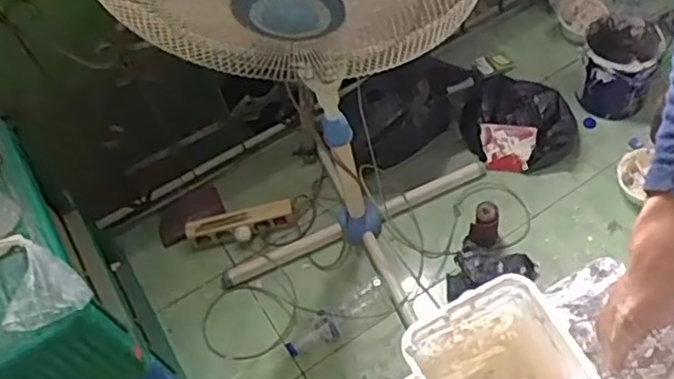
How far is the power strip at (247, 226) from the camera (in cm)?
145.7
